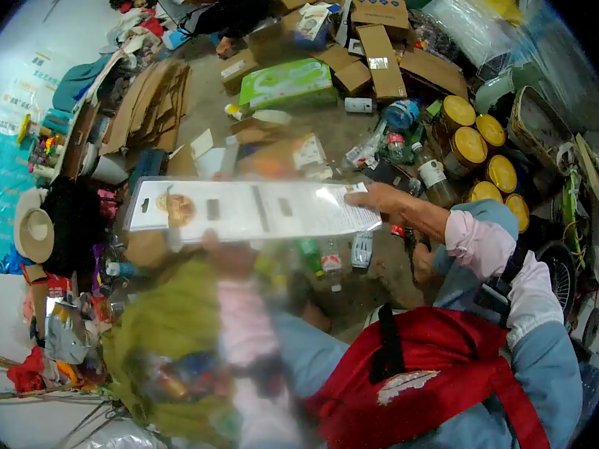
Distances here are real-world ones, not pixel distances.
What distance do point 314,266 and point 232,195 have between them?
483 mm

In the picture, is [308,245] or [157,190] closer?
[157,190]

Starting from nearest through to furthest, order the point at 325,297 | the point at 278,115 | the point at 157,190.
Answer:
1. the point at 157,190
2. the point at 325,297
3. the point at 278,115

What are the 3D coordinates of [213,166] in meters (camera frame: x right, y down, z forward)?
(-0.377, -0.264, 0.954)

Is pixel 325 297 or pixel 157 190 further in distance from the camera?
pixel 325 297

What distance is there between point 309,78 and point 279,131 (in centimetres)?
25.8

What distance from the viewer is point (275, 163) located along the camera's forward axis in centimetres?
82.5

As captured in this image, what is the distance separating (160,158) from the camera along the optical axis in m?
1.013

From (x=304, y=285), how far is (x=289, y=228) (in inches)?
18.32

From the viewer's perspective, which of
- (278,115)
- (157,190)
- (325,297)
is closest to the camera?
(157,190)

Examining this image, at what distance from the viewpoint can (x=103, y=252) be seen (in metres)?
0.938

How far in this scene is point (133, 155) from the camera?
3.201 feet

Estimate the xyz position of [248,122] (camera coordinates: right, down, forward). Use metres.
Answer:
(-0.211, -0.439, 0.896)

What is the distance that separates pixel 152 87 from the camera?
0.935 m

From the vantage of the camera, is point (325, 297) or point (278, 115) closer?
point (325, 297)

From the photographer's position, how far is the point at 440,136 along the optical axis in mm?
663

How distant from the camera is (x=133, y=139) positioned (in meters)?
0.947

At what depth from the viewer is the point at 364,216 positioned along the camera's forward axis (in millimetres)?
375

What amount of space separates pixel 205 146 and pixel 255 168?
0.378m

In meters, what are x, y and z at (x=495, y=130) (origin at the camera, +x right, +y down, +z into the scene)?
(0.647, -0.320, 0.501)

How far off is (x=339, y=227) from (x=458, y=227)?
188 millimetres

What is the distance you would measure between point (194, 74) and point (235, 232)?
4.882 feet

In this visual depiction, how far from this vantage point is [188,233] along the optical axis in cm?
27.0
